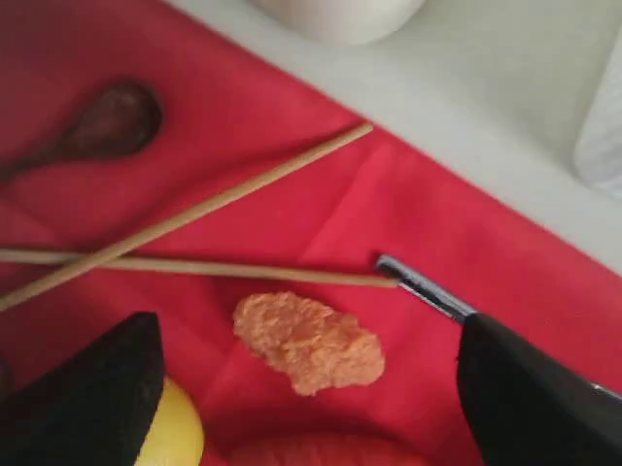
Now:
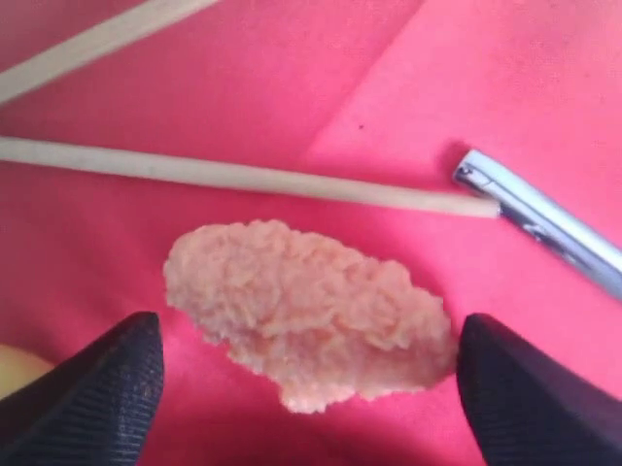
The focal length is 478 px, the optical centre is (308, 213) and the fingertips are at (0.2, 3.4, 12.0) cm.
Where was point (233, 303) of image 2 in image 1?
[268, 333]
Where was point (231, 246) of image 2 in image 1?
[267, 304]
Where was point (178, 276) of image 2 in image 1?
[241, 319]
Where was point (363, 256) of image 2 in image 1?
[334, 311]
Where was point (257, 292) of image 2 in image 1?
[280, 328]
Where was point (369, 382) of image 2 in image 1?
[337, 374]
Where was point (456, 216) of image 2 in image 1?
[378, 289]
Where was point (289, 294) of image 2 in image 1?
[296, 329]
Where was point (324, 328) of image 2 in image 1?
[313, 345]
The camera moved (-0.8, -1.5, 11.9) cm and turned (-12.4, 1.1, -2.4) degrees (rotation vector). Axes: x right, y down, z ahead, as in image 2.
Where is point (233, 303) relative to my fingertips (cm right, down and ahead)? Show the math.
In image 1: (268, 333)
Lens distortion: small
With the camera's turn undone = (268, 333) rotated by (12.4, -1.1, 2.4) degrees = (257, 225)
Parallax in y = 225 - 303 = -78 px
Pixels from centre = 225 - 213 = 12 px
Depth = (focal length · move down - pixels from centre · move ahead) / parallax = (478 · (-1.5) - 12 · 11.9) / (-78) = (-717 - 142.8) / (-78) = -859.8 / (-78) = 11.0 cm
Right of the camera = (x - centre x) · depth / focal length = (233 - 308) · 11.0 / 478 = -1.7 cm
Down from the camera = (y - centre y) · depth / focal length = (303 - 213) · 11.0 / 478 = 2.1 cm
From the fingertips = (right, down, depth) - fingertips = (-1.7, 2.1, 11.0) - (0.2, 3.4, 12.0) = (-1.9, -1.3, -1.0) cm
Between the fingers? maybe
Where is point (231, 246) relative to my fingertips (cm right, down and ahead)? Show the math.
In image 1: (267, 304)
Lens distortion: small
With the camera's turn undone = (267, 304) rotated by (12.4, -1.1, 2.4) degrees = (257, 198)
Parallax in y = 198 - 246 = -48 px
Pixels from centre = 198 - 213 = -15 px
Depth = (focal length · move down - pixels from centre · move ahead) / parallax = (478 · (-1.5) - (-15) · 11.9) / (-48) = (-717 - (-178.5)) / (-48) = -538.5 / (-48) = 11.2 cm
Right of the camera = (x - centre x) · depth / focal length = (231 - 308) · 11.2 / 478 = -1.8 cm
Down from the camera = (y - centre y) · depth / focal length = (246 - 213) · 11.2 / 478 = 0.8 cm
From the fingertips = (right, down, depth) - fingertips = (-1.8, 0.8, 11.2) - (0.2, 3.4, 12.0) = (-2.0, -2.6, -0.8) cm
Between the fingers? no
